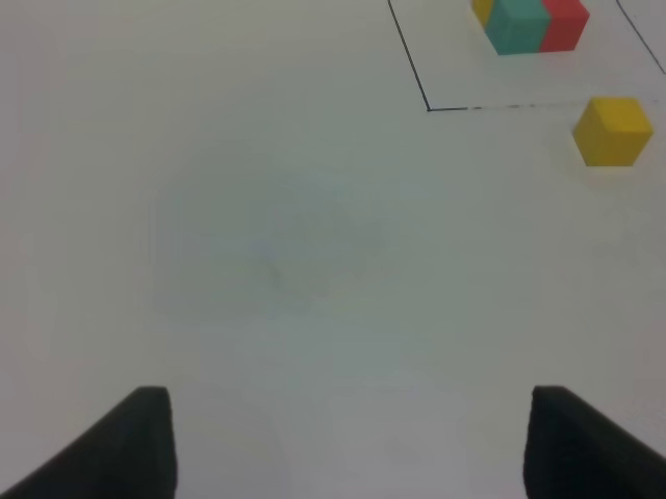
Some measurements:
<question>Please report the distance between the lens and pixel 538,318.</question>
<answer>Along the camera's viewing axis, pixel 538,318 is 0.413 meters out.</answer>
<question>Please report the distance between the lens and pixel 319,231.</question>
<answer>Along the camera's viewing axis, pixel 319,231 is 0.440 meters out.</answer>
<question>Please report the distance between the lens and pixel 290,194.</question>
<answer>Along the camera's viewing axis, pixel 290,194 is 0.459 meters out.</answer>
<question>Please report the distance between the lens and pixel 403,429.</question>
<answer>Along the camera's viewing axis, pixel 403,429 is 0.358 meters out.</answer>
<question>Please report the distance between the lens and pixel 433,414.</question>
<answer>Along the camera's viewing axis, pixel 433,414 is 0.366 meters out.</answer>
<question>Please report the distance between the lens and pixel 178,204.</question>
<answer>Along the camera's viewing axis, pixel 178,204 is 0.443 meters out.</answer>
